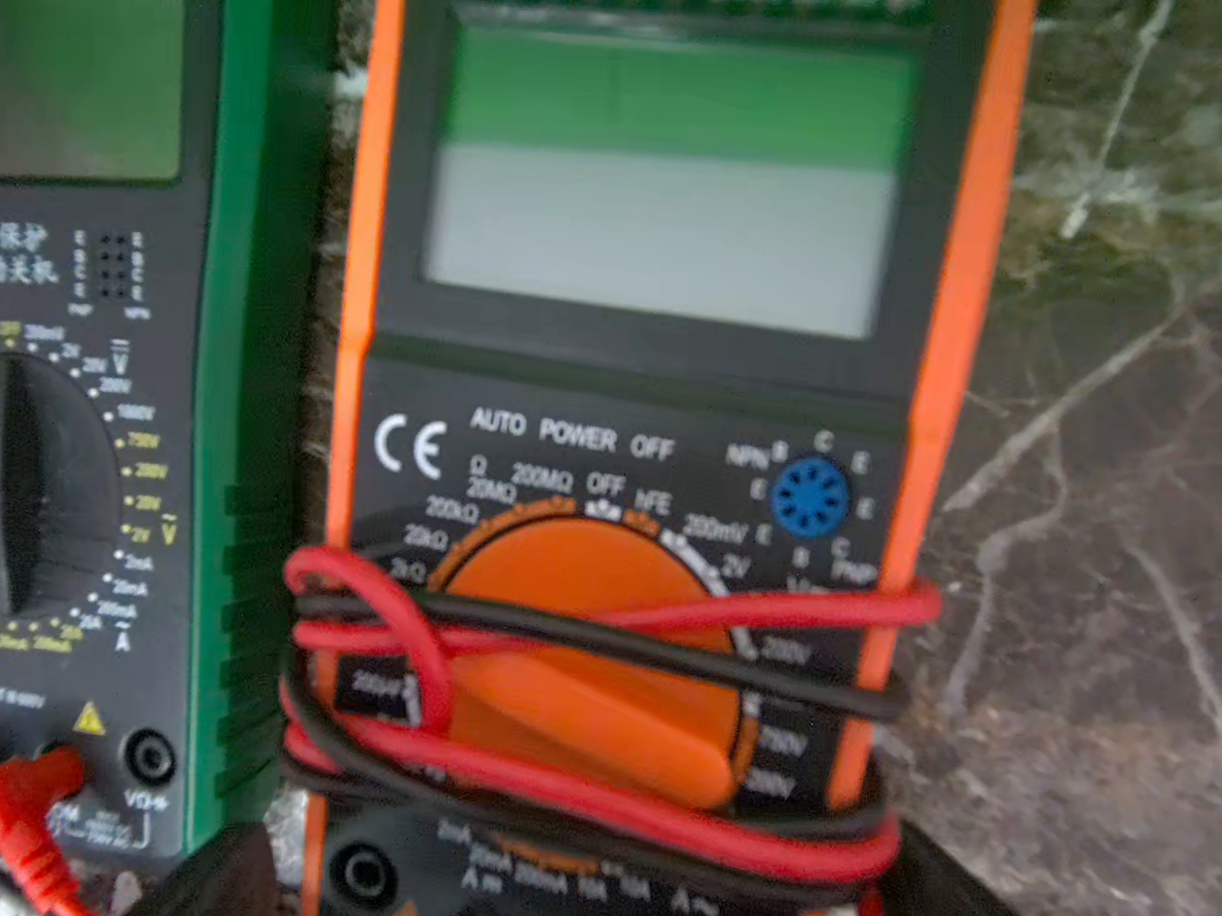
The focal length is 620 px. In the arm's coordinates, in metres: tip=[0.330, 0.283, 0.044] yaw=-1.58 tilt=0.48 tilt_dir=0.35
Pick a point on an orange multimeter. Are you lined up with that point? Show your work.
Orange multimeter: at (641, 379)
Going straight down, the gripper lands at: (565, 859)
Offset right in the picture ≈ 0.012 m
Offset up in the picture ≈ 0.065 m
Picture right, in the arm's axes = (cos(yaw), sin(yaw)) = (cos(-1.58), sin(-1.58)) = (-0.009, -1.000)
Picture up, in the arm's axes = (-sin(yaw), cos(yaw)) = (1.000, -0.009)
Move = offset right × picture right + offset up × picture up = 0.012 × (-0.009, -1.000) + 0.065 × (1.000, -0.009) = (0.065, -0.013) m
Target = tip + move = (0.330, 0.283) + (0.065, -0.013) = (0.395, 0.270) m
Length of the move = √(0.065² + (-0.013)²) = 0.066 m
Lined up (within 0.02 m)? 0.066 ≥ 0.02, so no
